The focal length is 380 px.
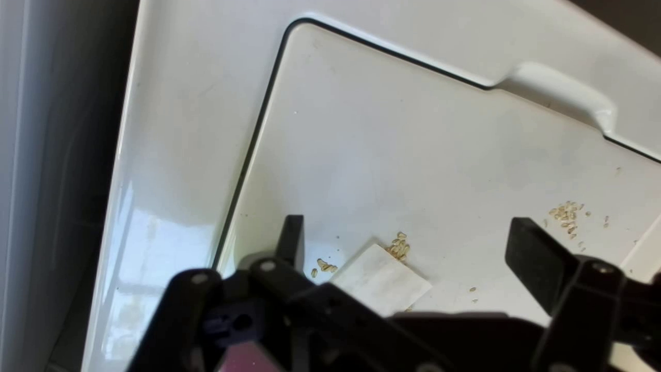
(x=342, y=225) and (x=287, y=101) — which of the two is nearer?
(x=287, y=101)

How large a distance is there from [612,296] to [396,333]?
59 mm

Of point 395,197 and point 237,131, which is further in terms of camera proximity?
point 395,197

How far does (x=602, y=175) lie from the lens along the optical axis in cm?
40.2

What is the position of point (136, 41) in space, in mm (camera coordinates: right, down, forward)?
(-118, -88, 227)

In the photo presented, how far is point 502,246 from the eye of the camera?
402mm

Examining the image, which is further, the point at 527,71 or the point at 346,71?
the point at 527,71

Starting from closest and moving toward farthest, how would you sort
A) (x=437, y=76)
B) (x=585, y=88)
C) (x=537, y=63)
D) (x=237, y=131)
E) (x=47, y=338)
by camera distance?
(x=237, y=131) < (x=437, y=76) < (x=537, y=63) < (x=585, y=88) < (x=47, y=338)

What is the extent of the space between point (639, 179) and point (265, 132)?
1.370 ft

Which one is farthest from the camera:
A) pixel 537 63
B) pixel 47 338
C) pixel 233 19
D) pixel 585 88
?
pixel 47 338

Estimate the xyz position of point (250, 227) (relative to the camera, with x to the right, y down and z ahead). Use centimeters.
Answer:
(-6.7, 3.2, 30.8)

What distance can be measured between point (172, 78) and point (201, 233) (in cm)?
12.0

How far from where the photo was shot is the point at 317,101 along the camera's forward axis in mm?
275

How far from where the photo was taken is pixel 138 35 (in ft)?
0.741

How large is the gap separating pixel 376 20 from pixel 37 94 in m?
0.236

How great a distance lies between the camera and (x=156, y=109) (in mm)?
246

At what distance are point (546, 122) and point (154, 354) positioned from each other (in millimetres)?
366

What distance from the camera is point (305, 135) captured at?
0.933 feet

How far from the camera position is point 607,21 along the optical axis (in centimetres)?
33.9

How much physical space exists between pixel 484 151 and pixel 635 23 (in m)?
0.190

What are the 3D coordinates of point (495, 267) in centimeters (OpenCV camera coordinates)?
(17.7, 8.8, 41.5)

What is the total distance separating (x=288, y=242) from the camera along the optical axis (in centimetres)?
13.2

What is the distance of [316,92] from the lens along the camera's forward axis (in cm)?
27.2
